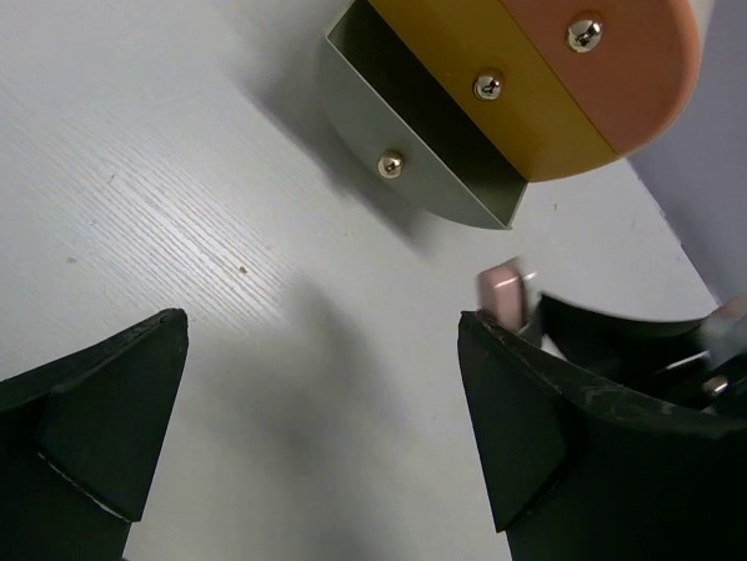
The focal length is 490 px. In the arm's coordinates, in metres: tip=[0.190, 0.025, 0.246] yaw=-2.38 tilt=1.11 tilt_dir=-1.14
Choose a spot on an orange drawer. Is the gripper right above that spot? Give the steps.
Orange drawer: pixel (597, 49)
Going straight down, the gripper lands at: (150, 325)
Error right in the image: about 0.208 m
Error up in the image: about 0.167 m
Image right, in the arm's axes = (cos(yaw), sin(yaw)) = (cos(-2.38), sin(-2.38)) = (-0.724, -0.690)
Image up, in the arm's axes = (-sin(yaw), cos(yaw)) = (0.690, -0.724)
Move = error right * image right + error up * image up = 0.208 * (-0.724, -0.690) + 0.167 * (0.690, -0.724) = (-0.035, -0.264) m
New position = tip + move = (0.190, 0.025) + (-0.035, -0.264) = (0.155, -0.239) m
Length of the move = sqrt((-0.035)^2 + (-0.264)^2) = 0.266 m
Lined up (within 0.02 m)? 0.266 >= 0.02, so no
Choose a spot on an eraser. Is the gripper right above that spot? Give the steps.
Eraser: pixel (500, 290)
Going straight down, the gripper lands at: (150, 325)
Error right in the image: about 0.159 m
Error up in the image: about 0.020 m
Image right, in the arm's axes = (cos(yaw), sin(yaw)) = (cos(-2.38), sin(-2.38)) = (-0.724, -0.690)
Image up, in the arm's axes = (-sin(yaw), cos(yaw)) = (0.690, -0.724)
Move = error right * image right + error up * image up = 0.159 * (-0.724, -0.690) + 0.020 * (0.690, -0.724) = (-0.101, -0.124) m
New position = tip + move = (0.190, 0.025) + (-0.101, -0.124) = (0.089, -0.099) m
Length of the move = sqrt((-0.101)^2 + (-0.124)^2) = 0.160 m
Lined up (within 0.02 m)? 0.160 >= 0.02, so no
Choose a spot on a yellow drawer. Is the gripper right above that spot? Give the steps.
Yellow drawer: pixel (472, 74)
Going straight down, the gripper lands at: (150, 325)
Error right in the image: about 0.188 m
Error up in the image: about 0.183 m
Image right, in the arm's axes = (cos(yaw), sin(yaw)) = (cos(-2.38), sin(-2.38)) = (-0.724, -0.690)
Image up, in the arm's axes = (-sin(yaw), cos(yaw)) = (0.690, -0.724)
Move = error right * image right + error up * image up = 0.188 * (-0.724, -0.690) + 0.183 * (0.690, -0.724) = (-0.010, -0.262) m
New position = tip + move = (0.190, 0.025) + (-0.010, -0.262) = (0.180, -0.237) m
Length of the move = sqrt((-0.010)^2 + (-0.262)^2) = 0.262 m
Lined up (within 0.02 m)? 0.262 >= 0.02, so no
